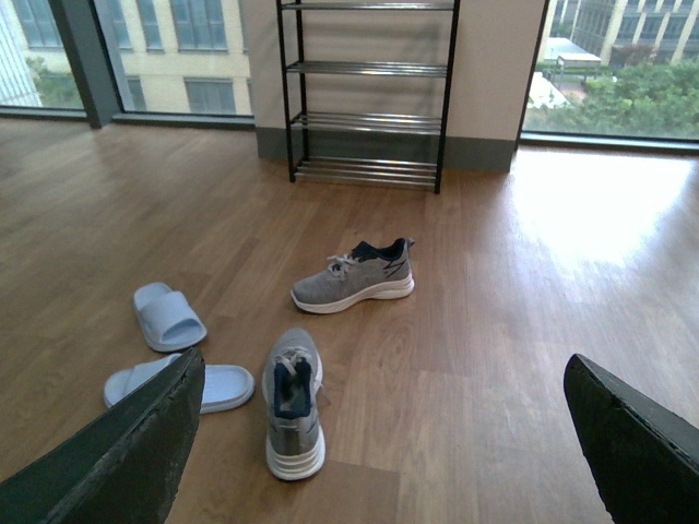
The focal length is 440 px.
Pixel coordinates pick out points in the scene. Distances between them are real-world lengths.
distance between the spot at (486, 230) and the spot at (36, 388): 1.09m
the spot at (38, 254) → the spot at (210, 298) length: 0.53m
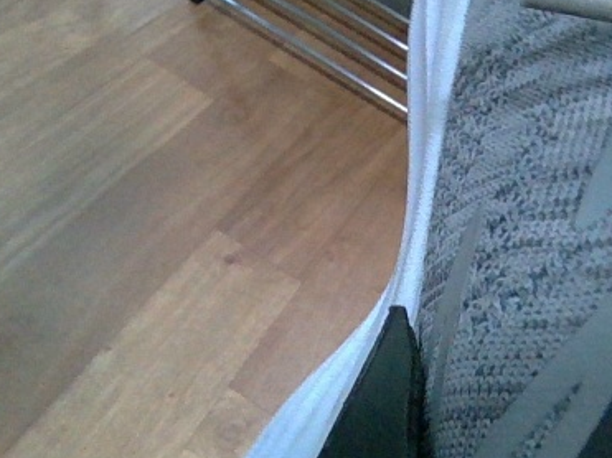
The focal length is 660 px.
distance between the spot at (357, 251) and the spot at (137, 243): 0.23m
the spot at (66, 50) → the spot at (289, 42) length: 0.28m
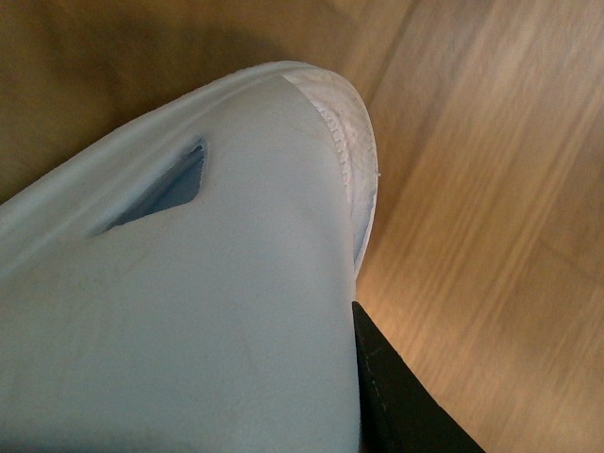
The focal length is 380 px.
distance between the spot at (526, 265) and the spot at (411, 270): 0.08m
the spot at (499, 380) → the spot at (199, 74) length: 0.22m
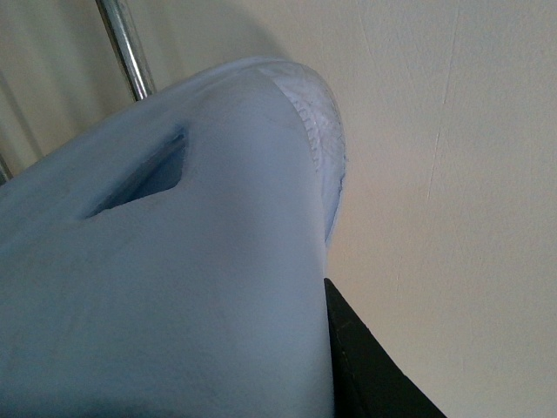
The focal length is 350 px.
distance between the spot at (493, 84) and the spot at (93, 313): 0.20m
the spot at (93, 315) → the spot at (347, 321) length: 0.05m
